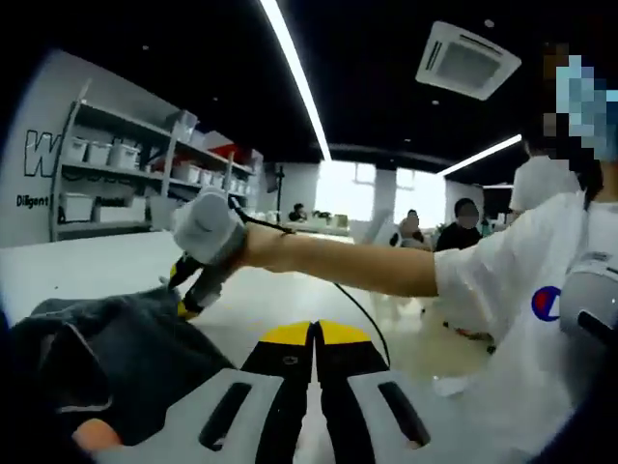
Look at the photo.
**Question:** Distance from camera: which is greater, point (419,166) or point (180,378)?
**Answer:** point (419,166)

**Question:** Distance from camera: which is greater, point (373,177) or point (171,309)?
**Answer:** point (373,177)

**Question:** Distance from camera: which is greater, point (233,286) or point (141,217)?
**Answer:** point (141,217)

**Question:** Calculate the distance from point (141,217) to point (180,378). Give it in metres.
**Answer:** about 2.65 m

**Question:** What's the distance to point (205,174) from the camera position, in metres?
**Answer:** about 2.94 m

